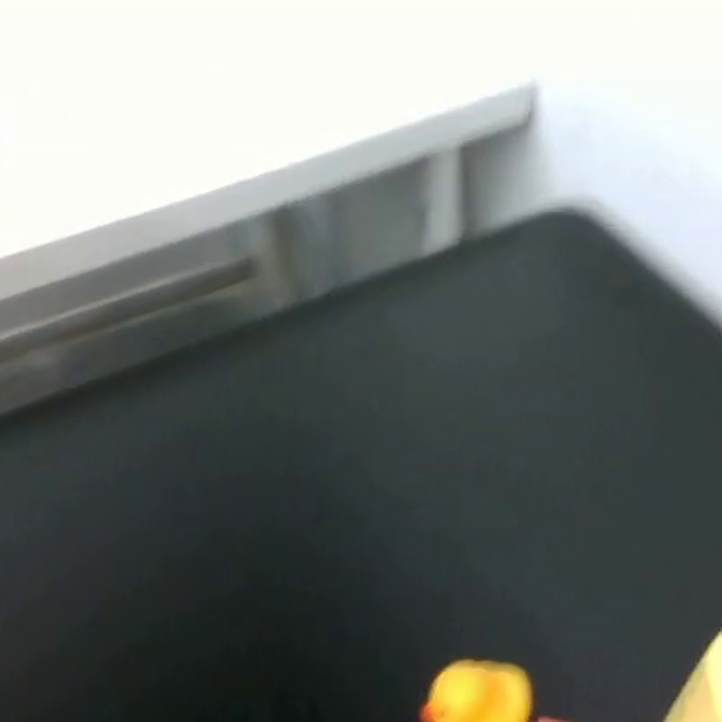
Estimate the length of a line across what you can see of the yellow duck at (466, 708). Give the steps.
Physical size: about 5.2 cm
Opposite edges: (422, 708), (530, 708)
Size in the image = 530 - 422 = 108 px
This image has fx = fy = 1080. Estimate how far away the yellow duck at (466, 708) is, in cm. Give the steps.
Distance from the camera = focal length * physical size / size in the image = 1080 * 5.2 / 108 = 52.0 cm
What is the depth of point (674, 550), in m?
0.60
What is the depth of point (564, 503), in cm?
62.9
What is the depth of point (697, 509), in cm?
62.1
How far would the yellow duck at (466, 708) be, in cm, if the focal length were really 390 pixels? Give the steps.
Distance from the camera = focal length * physical size / size in the image = 390 * 5.2 / 108 = 18.8 cm
